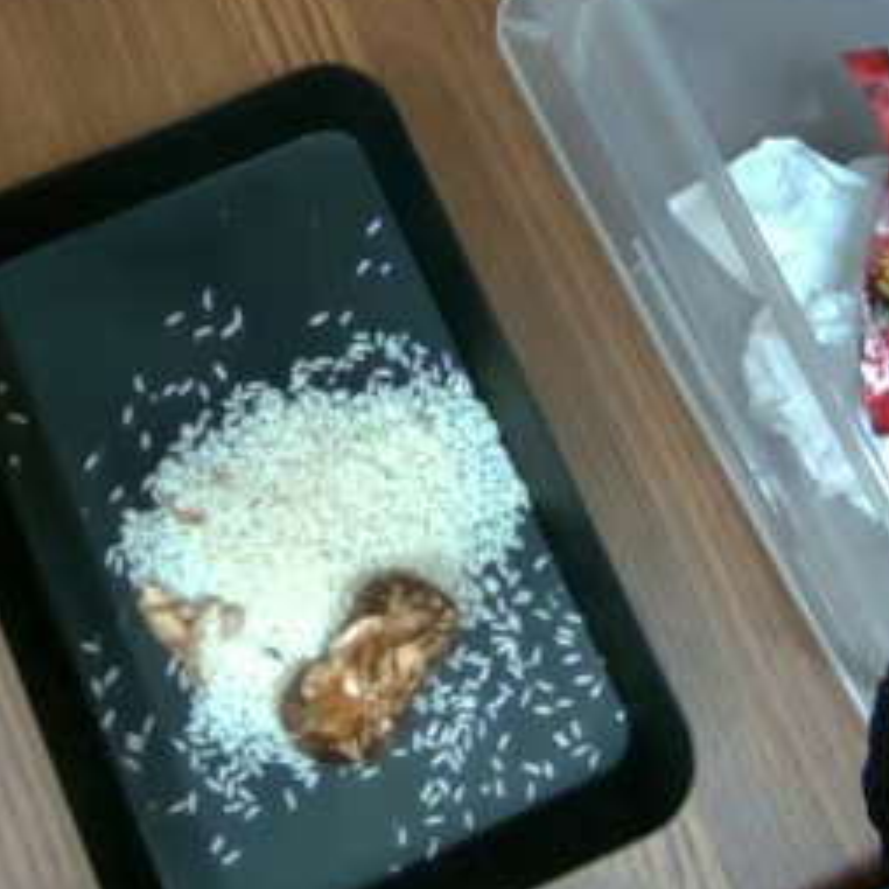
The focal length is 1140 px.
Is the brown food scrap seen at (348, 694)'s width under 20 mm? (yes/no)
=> No.
